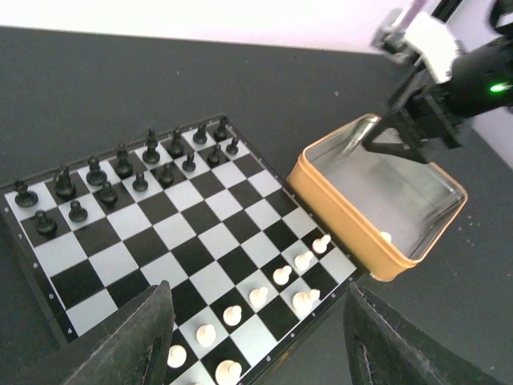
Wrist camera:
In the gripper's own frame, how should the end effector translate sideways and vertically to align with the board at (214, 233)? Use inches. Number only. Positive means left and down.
[1.9, 4.2]

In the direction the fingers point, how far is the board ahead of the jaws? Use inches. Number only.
8.0

